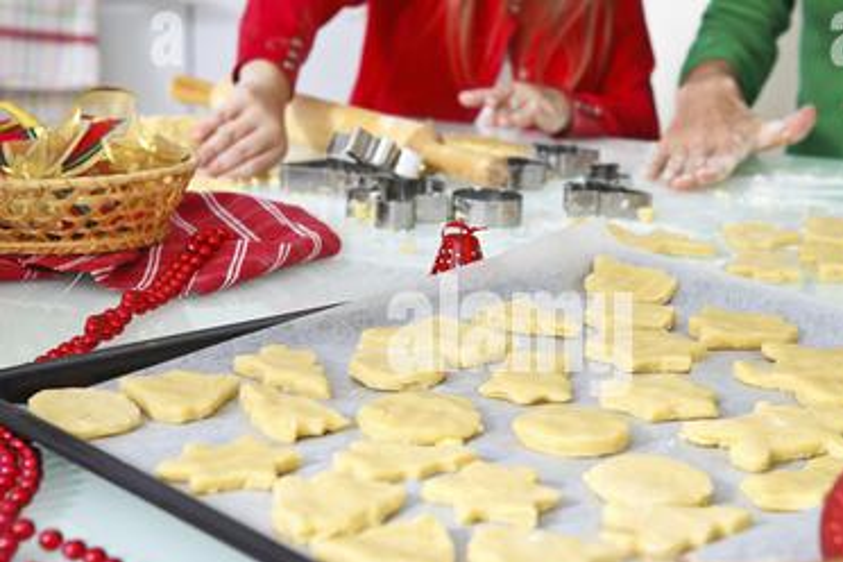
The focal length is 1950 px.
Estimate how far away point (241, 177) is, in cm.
155.4
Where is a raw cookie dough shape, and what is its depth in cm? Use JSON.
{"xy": [780, 433], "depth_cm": 106.5}
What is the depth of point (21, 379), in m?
1.073
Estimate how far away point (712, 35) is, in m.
1.803
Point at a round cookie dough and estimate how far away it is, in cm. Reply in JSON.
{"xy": [420, 418], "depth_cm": 106.3}
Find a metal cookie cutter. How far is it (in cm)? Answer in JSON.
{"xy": [603, 200], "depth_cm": 148.5}
